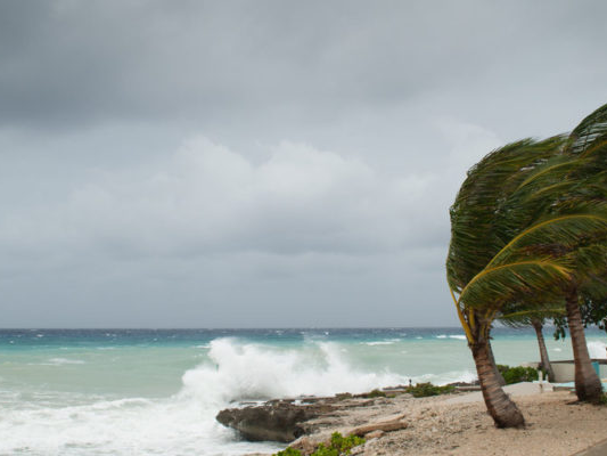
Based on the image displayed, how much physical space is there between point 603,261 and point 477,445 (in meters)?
3.90

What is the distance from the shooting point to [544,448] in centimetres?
952

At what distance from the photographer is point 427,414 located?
49.3ft

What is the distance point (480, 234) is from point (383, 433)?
15.5ft

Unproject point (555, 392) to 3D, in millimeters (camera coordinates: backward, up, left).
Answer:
(-16193, -4261, -6511)

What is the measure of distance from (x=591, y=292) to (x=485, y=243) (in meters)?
6.65

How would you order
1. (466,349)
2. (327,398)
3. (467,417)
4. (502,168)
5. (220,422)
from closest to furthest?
(502,168) → (467,417) → (220,422) → (327,398) → (466,349)

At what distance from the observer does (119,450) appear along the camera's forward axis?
16.1 meters

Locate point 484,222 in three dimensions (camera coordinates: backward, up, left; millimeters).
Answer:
(-11176, 91, -3243)

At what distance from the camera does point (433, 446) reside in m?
10.9

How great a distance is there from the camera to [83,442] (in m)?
17.0

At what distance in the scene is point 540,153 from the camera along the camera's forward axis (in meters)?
11.3

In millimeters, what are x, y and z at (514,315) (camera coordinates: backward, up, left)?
(-12754, -1780, -4300)

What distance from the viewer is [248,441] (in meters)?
17.0

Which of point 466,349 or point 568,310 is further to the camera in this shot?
point 466,349

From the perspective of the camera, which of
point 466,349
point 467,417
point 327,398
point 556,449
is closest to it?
point 556,449

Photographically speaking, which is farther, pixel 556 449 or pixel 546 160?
pixel 546 160

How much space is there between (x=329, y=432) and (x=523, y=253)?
23.5ft

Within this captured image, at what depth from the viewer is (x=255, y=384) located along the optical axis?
96.1 feet

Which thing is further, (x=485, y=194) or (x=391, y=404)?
(x=391, y=404)

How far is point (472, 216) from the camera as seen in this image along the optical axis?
11.2 m

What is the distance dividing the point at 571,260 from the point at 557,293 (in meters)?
1.21

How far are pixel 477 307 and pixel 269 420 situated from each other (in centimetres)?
865
